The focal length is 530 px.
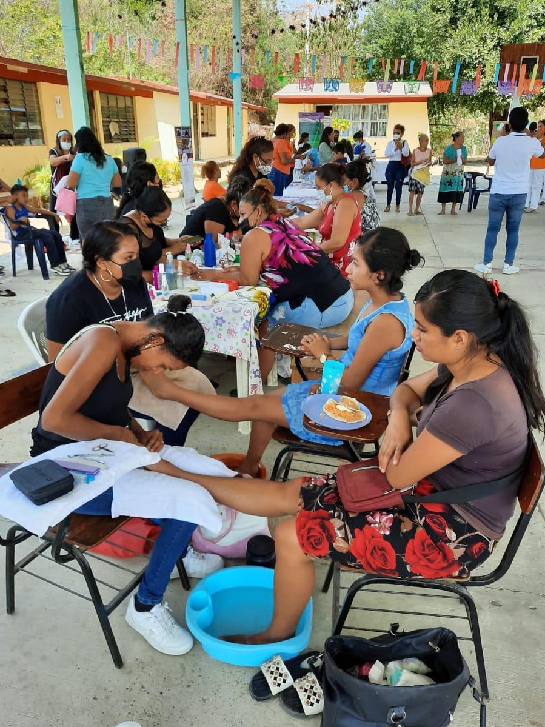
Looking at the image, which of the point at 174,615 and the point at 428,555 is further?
the point at 174,615

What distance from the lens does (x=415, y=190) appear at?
11.0 m

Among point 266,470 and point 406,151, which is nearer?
point 266,470

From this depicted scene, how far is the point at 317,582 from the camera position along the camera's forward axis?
221cm

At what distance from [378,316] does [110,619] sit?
1.62 m

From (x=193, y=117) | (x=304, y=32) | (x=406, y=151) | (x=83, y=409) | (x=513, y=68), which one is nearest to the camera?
(x=83, y=409)

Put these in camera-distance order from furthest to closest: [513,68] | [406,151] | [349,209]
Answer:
[513,68]
[406,151]
[349,209]

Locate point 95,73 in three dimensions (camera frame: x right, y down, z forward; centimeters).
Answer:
(-693, -1135, 2089)

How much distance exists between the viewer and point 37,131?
12566mm

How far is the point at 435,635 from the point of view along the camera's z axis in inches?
60.0

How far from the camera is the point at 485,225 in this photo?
10161 mm

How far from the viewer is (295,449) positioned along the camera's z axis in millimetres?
2285

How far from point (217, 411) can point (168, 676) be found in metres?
1.08

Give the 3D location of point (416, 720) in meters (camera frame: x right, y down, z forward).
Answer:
(0.37, 0.93, 1.39)

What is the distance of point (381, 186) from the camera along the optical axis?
57.2ft

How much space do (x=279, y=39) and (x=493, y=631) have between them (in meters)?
35.9

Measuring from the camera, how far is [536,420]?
1570 mm

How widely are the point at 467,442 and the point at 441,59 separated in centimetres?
2666

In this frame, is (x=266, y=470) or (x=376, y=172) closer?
(x=266, y=470)

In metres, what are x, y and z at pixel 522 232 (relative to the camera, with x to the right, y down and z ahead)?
(4.40, -2.31, 9.49)

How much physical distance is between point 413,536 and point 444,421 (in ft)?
1.24

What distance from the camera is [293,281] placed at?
360cm

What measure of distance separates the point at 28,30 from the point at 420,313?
831 inches
